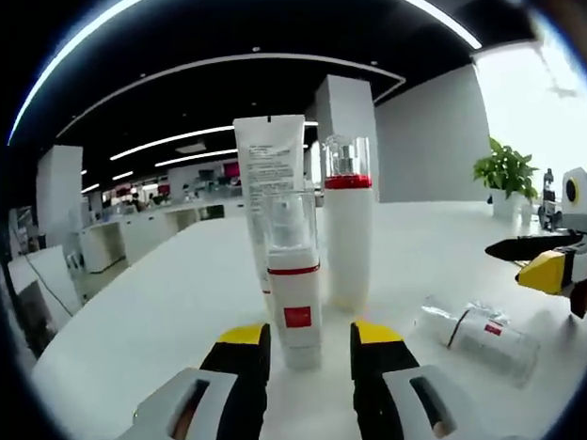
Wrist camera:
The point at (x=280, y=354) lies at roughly 5.1 in from the camera.
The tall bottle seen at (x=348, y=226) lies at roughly 6.5 in from the camera.
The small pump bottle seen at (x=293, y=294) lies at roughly 3.8 in from the camera.
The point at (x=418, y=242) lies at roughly 14.2 in from the camera.
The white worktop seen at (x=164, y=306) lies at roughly 7.8 in from the camera.
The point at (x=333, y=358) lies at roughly 4.8 in from the camera.
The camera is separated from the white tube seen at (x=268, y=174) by 6.1 in.
